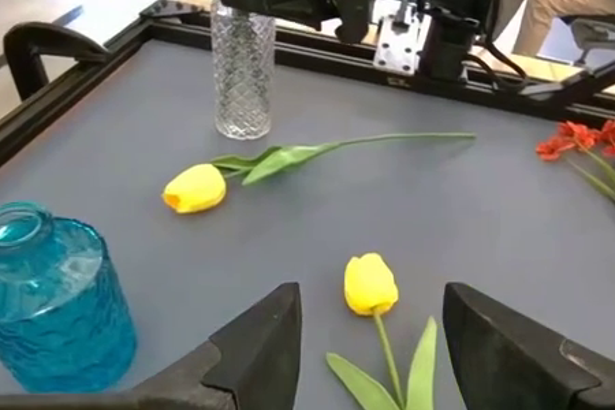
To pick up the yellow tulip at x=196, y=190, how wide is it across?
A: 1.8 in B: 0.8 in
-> A
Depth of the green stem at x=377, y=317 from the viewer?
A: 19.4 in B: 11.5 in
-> B
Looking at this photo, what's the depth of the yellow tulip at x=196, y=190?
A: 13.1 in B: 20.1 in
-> A
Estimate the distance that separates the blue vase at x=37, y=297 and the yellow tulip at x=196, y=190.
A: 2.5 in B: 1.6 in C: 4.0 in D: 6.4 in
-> D
